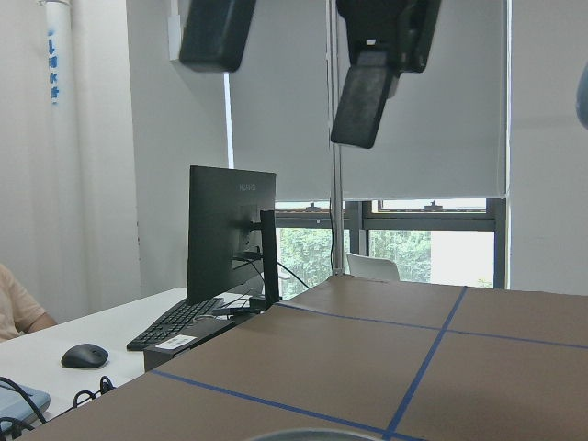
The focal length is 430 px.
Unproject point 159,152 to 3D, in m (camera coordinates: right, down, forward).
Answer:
(-0.747, -0.390, 2.366)

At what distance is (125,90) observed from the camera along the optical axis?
219.1cm

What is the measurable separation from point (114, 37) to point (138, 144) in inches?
21.99

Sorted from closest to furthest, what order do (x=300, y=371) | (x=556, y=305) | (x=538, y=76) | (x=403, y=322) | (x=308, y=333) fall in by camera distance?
(x=300, y=371) → (x=308, y=333) → (x=403, y=322) → (x=556, y=305) → (x=538, y=76)

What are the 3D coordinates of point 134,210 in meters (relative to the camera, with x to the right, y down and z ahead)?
(-0.833, -0.060, 2.230)

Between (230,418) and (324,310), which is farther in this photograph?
(324,310)

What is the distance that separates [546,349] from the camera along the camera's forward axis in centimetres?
74.5

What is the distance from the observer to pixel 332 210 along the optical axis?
4.490ft

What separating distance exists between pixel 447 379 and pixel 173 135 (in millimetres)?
2171

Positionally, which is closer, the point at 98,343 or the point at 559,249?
the point at 98,343

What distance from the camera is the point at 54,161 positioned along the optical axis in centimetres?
227.8

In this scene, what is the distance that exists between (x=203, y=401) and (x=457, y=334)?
0.50 m

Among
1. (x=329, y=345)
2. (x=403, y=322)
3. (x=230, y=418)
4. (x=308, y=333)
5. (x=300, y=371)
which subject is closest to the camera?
(x=230, y=418)

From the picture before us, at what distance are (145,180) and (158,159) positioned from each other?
15.4 centimetres

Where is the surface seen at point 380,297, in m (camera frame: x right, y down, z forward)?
(0.225, 0.194, 1.106)

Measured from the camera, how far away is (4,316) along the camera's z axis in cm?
134.8

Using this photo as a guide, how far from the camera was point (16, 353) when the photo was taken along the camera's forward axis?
104.9 cm

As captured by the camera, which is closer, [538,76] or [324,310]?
[324,310]

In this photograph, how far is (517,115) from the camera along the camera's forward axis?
2162mm

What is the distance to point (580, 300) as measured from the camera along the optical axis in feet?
3.37

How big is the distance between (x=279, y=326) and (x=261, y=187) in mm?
508

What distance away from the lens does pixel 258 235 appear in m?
1.28

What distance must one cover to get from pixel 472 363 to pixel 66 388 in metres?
0.78
